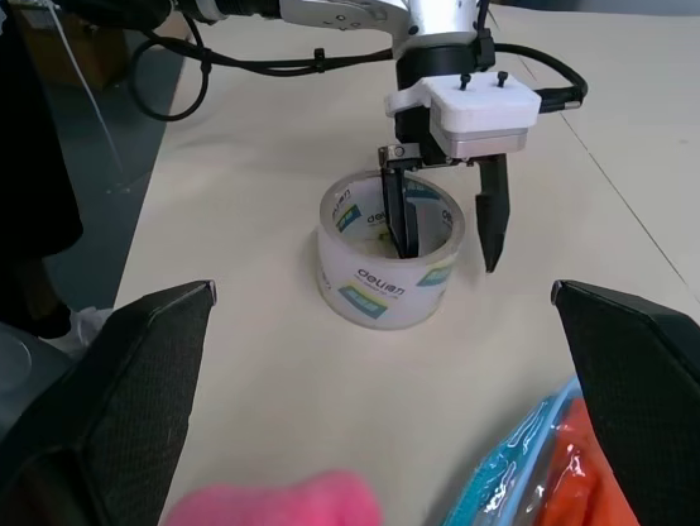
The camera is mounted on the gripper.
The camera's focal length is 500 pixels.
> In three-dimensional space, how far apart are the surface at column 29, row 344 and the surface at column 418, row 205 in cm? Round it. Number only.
35
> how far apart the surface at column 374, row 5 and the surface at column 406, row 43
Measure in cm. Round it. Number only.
3
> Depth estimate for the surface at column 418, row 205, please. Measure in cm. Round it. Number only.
32
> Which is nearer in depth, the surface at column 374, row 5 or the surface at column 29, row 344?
surface at column 374, row 5
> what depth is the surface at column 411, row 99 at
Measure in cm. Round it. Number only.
28
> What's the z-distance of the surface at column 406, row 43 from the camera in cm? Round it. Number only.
29
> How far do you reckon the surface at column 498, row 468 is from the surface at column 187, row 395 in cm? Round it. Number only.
18
